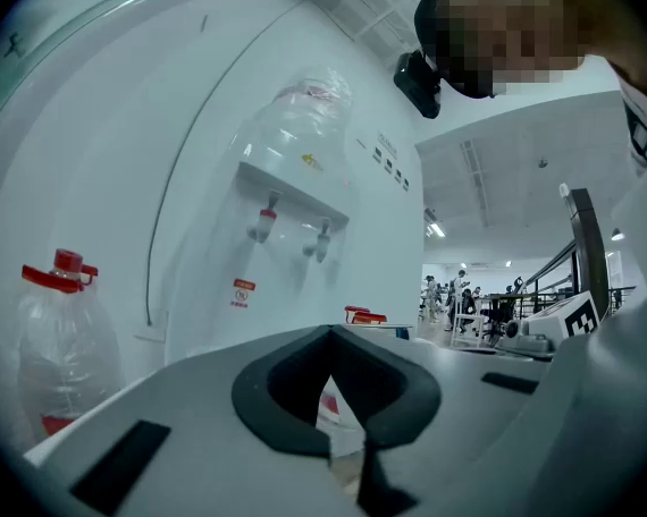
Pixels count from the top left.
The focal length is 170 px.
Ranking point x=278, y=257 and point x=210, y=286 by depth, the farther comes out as point x=278, y=257.
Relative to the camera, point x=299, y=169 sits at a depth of 27.8cm.
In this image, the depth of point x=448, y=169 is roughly 268.2cm.
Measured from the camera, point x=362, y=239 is 81.3cm away.
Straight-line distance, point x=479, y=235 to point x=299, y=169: 720.2cm.
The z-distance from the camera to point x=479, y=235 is 478.2cm.
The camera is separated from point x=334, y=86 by 38.6cm.
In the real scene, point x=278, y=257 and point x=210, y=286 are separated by 11.8cm, point to point.
